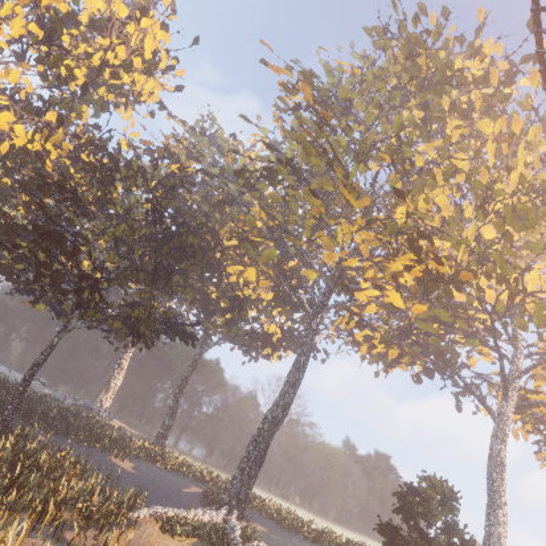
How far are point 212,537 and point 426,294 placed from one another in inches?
659

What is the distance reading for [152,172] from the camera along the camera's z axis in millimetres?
30949

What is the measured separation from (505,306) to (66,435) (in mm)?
29867

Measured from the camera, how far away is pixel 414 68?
31.7 m

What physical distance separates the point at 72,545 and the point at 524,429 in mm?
29678

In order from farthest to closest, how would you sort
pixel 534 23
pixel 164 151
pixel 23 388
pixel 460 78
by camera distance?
pixel 164 151 → pixel 460 78 → pixel 23 388 → pixel 534 23

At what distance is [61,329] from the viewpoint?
2625 centimetres

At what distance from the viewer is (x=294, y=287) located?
41365mm

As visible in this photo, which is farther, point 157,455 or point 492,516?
point 157,455

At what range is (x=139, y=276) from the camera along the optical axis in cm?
2485

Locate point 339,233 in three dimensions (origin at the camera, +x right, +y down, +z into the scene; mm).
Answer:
(4075, -2621, 25751)

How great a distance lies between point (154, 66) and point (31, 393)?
29.2 m

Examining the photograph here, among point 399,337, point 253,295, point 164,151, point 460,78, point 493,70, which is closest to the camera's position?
point 493,70

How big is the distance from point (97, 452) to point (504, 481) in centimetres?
2585

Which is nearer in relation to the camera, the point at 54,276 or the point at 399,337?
the point at 54,276

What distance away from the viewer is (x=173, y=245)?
2879 cm

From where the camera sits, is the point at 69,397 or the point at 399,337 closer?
the point at 399,337

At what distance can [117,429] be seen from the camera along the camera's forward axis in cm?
4072

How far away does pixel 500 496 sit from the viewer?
2359 centimetres

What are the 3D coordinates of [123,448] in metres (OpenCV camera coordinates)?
(-11.25, 12.87, 34.64)

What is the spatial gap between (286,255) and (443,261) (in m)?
21.6

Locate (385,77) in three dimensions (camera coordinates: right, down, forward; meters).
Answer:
(9.53, -16.71, 33.55)

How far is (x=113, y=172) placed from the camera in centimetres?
2877
